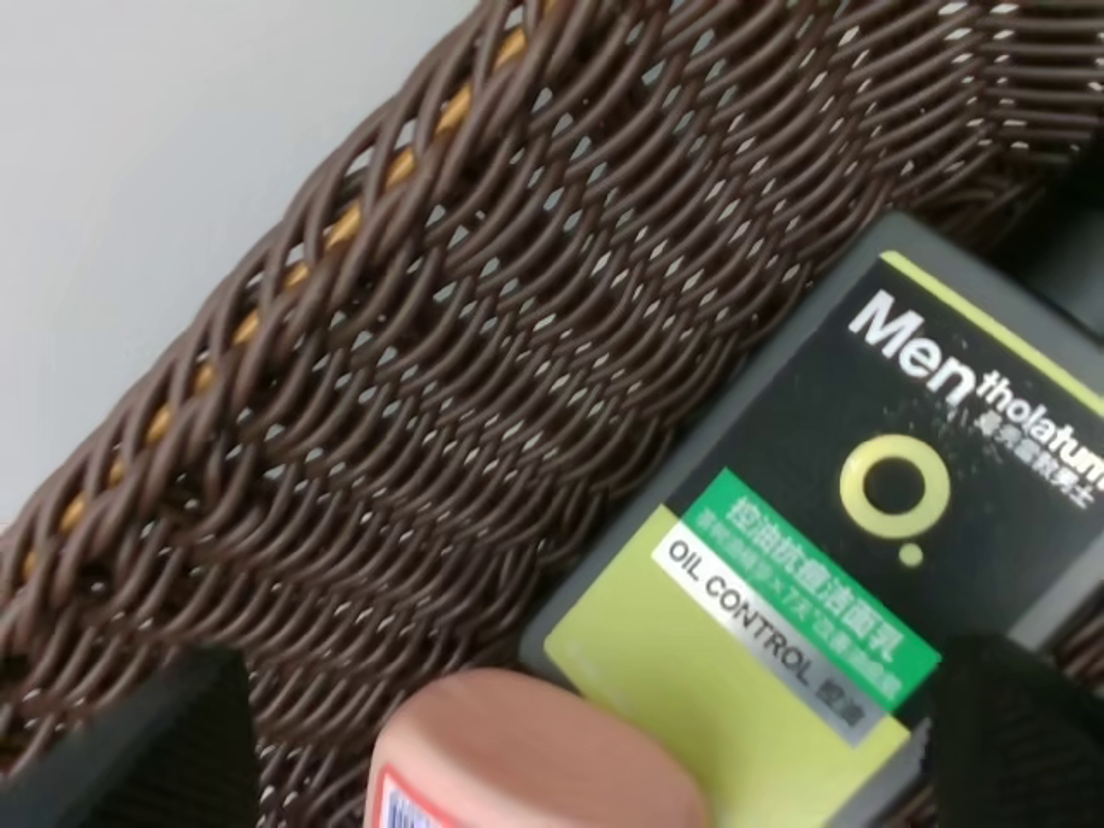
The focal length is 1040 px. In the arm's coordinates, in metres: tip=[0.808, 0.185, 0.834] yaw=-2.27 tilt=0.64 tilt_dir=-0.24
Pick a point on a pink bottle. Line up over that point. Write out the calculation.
Pink bottle: pixel (537, 759)
Going straight down, the gripper lands at: (677, 651)
Error right in the image ≈ -0.015 m
Error up in the image ≈ -0.014 m
Image right, in the arm's axes = (cos(yaw), sin(yaw)) = (cos(-2.27), sin(-2.27)) = (-0.644, -0.765)
Image up, in the arm's axes = (-sin(yaw), cos(yaw)) = (0.765, -0.644)
Move = error right × image right + error up × image up = -0.015 × (-0.644, -0.765) + (-0.014) × (0.765, -0.644) = (-0.001, 0.020) m
Goal = tip + move = (0.808, 0.185) + (-0.001, 0.020) = (0.807, 0.205) m
Distance to move = √((-0.001)² + 0.020²) = 0.02002 m
Already lined up (within 0.02 m)? 0.02002 ≥ 0.02, so no
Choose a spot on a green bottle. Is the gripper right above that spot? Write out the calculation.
Green bottle: pixel (811, 571)
Going straight down, the gripper lands at: (677, 651)
Error right in the image ≈ 0.022 m
Error up in the image ≈ 0.012 m
Image right, in the arm's axes = (cos(yaw), sin(yaw)) = (cos(-2.27), sin(-2.27)) = (-0.644, -0.765)
Image up, in the arm's axes = (-sin(yaw), cos(yaw)) = (0.765, -0.644)
Move = error right × image right + error up × image up = 0.022 × (-0.644, -0.765) + 0.012 × (0.765, -0.644) = (-0.005, -0.025) m
Goal = tip + move = (0.808, 0.185) + (-0.005, -0.025) = (0.803, 0.160) m
Distance to move = √((-0.005)² + (-0.025)²) = 0.025 m
Lined up (within 0.02 m)? 0.025 ≥ 0.02, so no
